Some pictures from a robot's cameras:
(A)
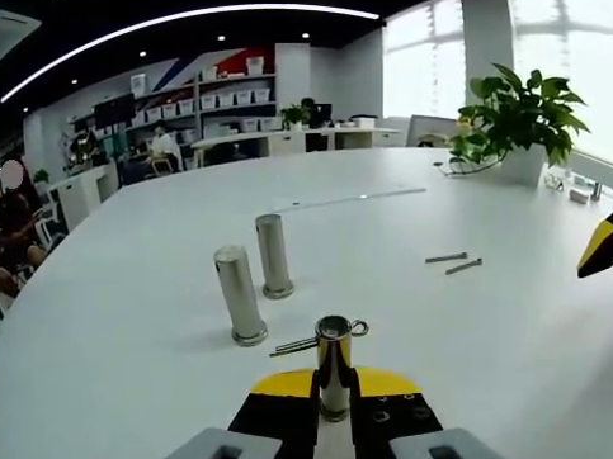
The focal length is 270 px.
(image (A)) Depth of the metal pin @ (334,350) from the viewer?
The metal pin @ (334,350) sits about 92 mm away.

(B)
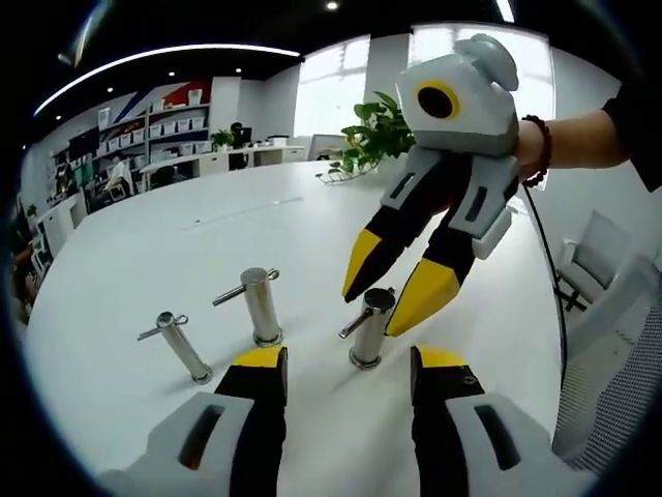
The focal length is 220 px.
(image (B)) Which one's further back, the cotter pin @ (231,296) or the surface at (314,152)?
I think the surface at (314,152).

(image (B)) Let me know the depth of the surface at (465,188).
Approximately 114 mm.

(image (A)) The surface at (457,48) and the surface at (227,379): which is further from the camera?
The surface at (457,48) is farther.

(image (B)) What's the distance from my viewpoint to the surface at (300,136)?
I'd say 3739 mm.

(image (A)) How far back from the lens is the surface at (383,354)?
Depth: 149 mm.

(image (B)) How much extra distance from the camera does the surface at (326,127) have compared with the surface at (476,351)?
Depth difference is 3077 mm.

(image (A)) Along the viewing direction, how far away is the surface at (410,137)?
Depth: 1868 mm.

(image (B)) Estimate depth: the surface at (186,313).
Its depth is about 170 mm.

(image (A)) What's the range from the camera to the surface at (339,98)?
I'd estimate 5212 mm.

